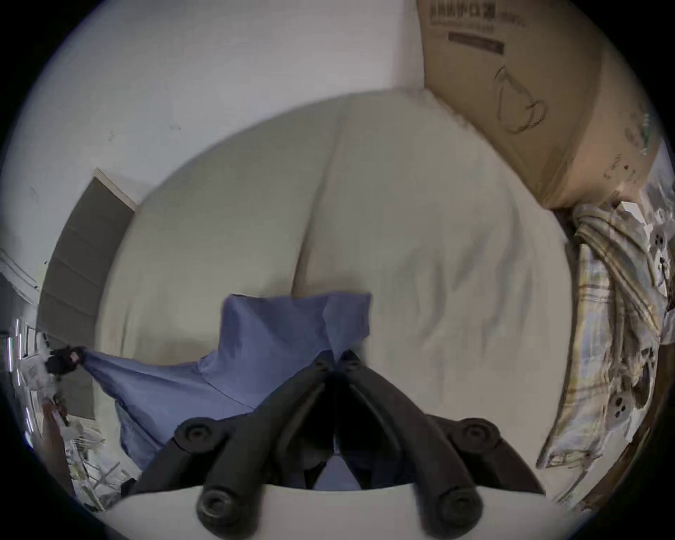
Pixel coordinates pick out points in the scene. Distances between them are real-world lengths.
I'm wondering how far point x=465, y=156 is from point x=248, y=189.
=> 41.4cm.
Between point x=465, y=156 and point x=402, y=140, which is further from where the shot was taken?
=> Point x=402, y=140.
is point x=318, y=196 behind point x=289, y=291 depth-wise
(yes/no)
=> Yes.
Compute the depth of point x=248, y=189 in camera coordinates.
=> 35.4cm.
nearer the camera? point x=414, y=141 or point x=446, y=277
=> Point x=446, y=277.
